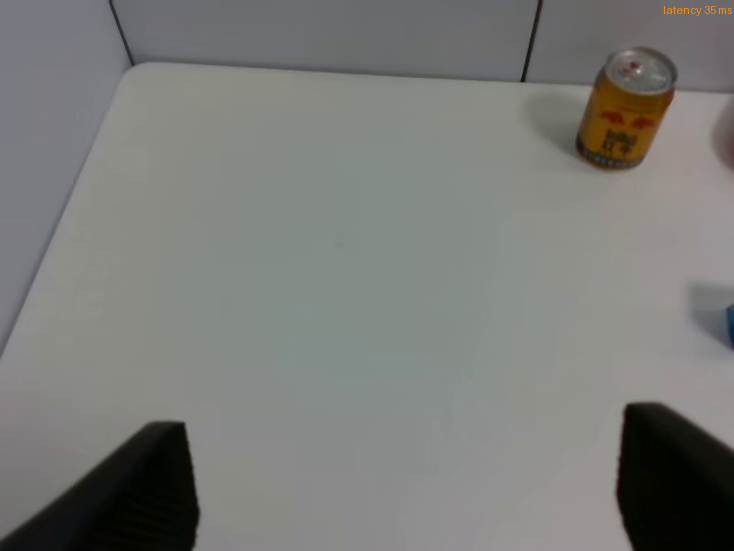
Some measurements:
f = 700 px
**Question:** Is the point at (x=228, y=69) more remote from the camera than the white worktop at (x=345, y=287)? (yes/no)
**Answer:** yes

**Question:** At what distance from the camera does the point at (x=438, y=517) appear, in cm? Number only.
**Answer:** 41.5

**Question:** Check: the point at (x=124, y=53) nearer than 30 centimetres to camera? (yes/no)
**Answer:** no

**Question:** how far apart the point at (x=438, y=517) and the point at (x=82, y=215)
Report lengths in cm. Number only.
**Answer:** 35.8

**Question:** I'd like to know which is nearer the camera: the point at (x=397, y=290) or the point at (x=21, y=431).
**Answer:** point at (x=21, y=431)

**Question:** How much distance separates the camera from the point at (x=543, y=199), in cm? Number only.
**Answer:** 57.6

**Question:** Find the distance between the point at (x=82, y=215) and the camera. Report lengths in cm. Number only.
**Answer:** 55.8

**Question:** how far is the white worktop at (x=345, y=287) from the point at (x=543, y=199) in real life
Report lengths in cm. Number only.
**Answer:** 18.5

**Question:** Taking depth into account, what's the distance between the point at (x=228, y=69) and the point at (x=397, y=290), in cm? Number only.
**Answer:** 30.5

